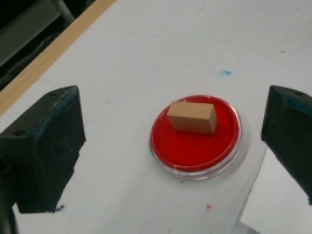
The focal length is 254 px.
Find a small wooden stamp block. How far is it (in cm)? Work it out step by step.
Location: (192, 117)
Endpoints: (166, 115), (216, 119)
Apparent size = √((216 − 166)² + (119 − 115)²) = 50 px
Actual size ≈ 3.9 cm
Distance from the camera = focal length × actual size ÷ apparent size = 254 × 3.9 ÷ 50 = 19.8 cm
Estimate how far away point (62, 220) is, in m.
0.22
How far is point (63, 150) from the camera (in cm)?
8.9
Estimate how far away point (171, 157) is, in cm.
20.6
